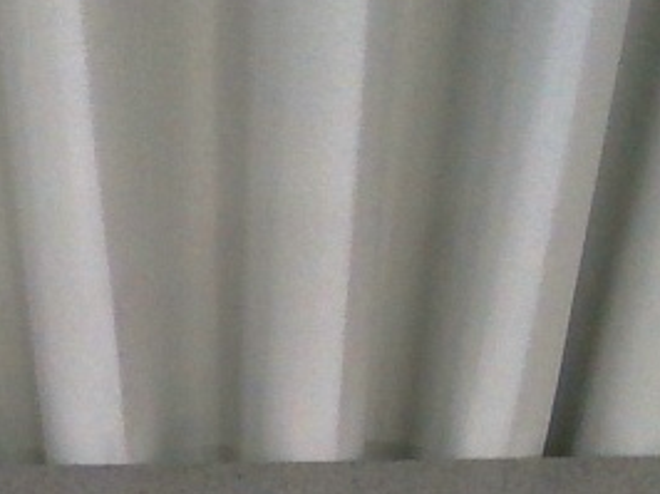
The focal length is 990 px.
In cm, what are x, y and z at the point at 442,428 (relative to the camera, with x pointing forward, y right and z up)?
(68.8, 7.7, -12.6)

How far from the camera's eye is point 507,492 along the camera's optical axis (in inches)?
24.39

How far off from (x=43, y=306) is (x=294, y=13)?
0.23 m

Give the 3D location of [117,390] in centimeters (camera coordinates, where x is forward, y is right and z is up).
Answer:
(60.1, -13.2, -8.9)

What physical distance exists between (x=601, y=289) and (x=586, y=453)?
0.12 m

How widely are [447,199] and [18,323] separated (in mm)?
285

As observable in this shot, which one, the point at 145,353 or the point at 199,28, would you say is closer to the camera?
the point at 199,28

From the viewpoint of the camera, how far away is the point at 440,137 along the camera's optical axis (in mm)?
624

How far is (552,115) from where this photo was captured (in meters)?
0.57

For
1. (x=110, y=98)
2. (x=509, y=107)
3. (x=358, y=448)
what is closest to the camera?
(x=110, y=98)

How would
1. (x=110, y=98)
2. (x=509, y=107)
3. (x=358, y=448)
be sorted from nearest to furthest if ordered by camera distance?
1. (x=110, y=98)
2. (x=509, y=107)
3. (x=358, y=448)

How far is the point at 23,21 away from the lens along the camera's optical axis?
0.53 m

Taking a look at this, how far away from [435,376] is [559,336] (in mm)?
91

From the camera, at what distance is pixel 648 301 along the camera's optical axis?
0.63 metres

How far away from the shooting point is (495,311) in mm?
630

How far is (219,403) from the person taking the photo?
671 mm

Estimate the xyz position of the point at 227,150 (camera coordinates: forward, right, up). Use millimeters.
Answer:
(598, -62, 57)

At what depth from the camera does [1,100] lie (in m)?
0.56

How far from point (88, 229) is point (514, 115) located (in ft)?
0.81

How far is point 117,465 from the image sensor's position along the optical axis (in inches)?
24.67

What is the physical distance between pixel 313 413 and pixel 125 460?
128mm

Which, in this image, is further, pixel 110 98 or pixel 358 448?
pixel 358 448

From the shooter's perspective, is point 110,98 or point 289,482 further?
point 289,482
